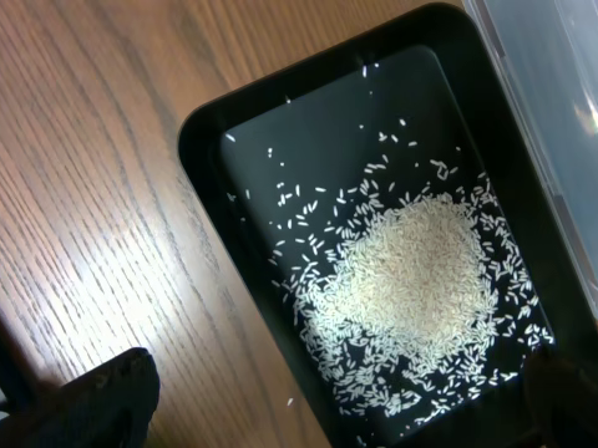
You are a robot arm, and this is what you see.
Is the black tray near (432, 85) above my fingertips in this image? Yep.
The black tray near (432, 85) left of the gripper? Nope.
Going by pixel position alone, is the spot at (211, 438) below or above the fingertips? Below.
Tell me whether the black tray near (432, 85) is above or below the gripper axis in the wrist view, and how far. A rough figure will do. Up by 37 mm.
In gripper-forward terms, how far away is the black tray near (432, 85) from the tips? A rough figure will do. About 212 mm.
